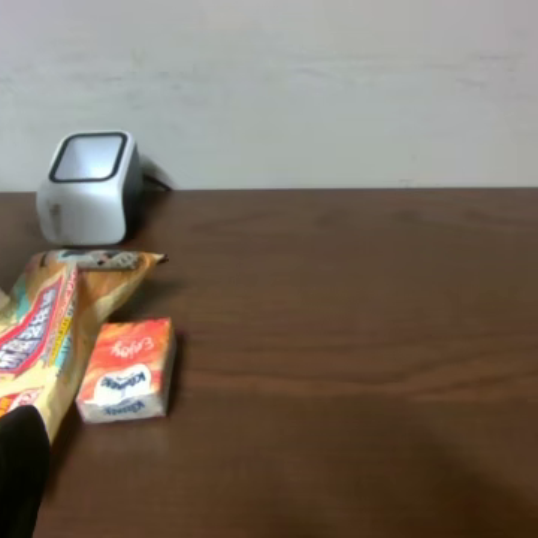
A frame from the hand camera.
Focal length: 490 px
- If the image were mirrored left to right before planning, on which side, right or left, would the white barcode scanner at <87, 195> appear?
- right
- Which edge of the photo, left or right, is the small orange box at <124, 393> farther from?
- right
